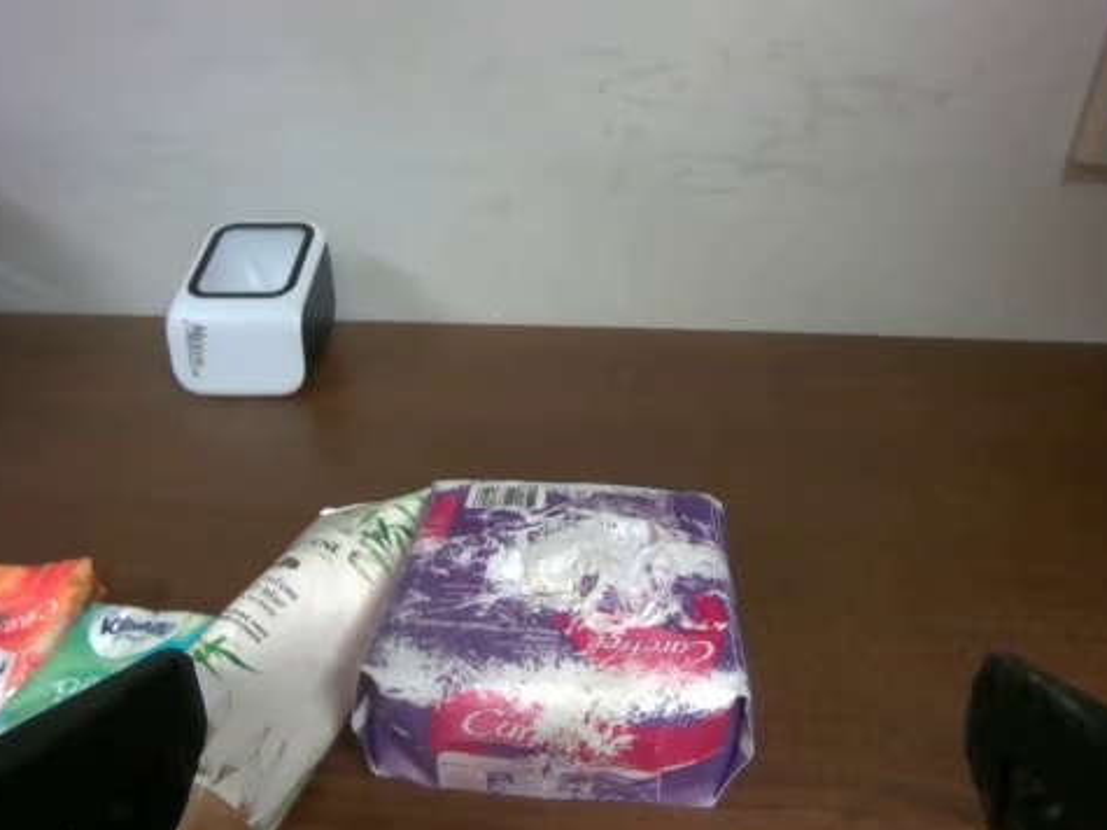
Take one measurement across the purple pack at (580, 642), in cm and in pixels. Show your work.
Actual span ≈ 12.1 cm
Opposite edges: (378, 632), (741, 650)
Span in pixels = √((741 - 378)² + (650 - 632)²) = 363 px
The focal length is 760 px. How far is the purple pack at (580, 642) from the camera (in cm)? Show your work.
Distance from the camera = focal length · actual span / span in pixels = 760 · 12.1 / 363 = 25.3 cm
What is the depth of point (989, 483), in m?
0.441
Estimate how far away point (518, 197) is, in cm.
58.3
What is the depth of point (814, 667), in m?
0.318
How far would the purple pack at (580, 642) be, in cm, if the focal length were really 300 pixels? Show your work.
Distance from the camera = focal length · actual span / span in pixels = 300 · 12.1 / 363 = 10.0 cm
